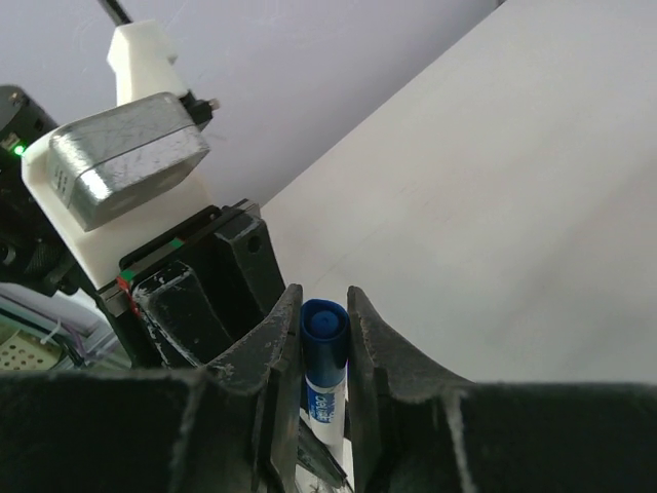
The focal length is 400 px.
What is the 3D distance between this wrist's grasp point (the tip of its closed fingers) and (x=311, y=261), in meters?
0.400

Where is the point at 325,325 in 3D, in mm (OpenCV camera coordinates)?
(-2, 24, 122)

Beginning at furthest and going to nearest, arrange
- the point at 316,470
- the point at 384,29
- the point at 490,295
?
the point at 384,29
the point at 490,295
the point at 316,470

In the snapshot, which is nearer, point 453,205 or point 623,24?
point 453,205

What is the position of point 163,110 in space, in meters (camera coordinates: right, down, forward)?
(-0.054, -0.043, 0.127)

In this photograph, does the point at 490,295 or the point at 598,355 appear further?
the point at 490,295

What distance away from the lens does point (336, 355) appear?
0.405 feet

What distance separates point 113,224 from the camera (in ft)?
0.492

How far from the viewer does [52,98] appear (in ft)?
1.751

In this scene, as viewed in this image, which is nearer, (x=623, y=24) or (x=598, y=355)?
(x=598, y=355)

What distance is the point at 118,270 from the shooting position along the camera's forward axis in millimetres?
157

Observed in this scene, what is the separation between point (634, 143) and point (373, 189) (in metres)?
0.306

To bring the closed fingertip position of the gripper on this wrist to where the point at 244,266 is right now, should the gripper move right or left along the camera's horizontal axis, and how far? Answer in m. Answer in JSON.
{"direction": "left", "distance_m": 0.035}

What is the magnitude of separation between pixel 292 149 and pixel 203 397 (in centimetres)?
73.1

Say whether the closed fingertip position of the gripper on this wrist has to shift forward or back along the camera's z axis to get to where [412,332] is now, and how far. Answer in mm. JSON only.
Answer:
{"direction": "forward", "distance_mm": 264}

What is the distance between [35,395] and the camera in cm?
3.4

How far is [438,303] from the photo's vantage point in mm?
419

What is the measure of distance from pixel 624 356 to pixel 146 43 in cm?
37.7

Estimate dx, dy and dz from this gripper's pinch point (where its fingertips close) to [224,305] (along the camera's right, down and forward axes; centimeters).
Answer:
(-4.7, 1.0, 3.3)

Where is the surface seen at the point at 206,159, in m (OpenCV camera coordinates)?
(-0.211, -0.146, 0.675)

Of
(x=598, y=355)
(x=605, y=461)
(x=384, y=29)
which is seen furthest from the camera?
(x=384, y=29)

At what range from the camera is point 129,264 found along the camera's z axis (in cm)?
15.7

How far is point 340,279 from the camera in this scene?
1.655ft

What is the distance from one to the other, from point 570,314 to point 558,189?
0.492ft

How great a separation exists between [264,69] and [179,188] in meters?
0.547

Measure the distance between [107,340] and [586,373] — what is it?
0.696 metres

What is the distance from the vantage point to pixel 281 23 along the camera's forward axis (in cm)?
62.2
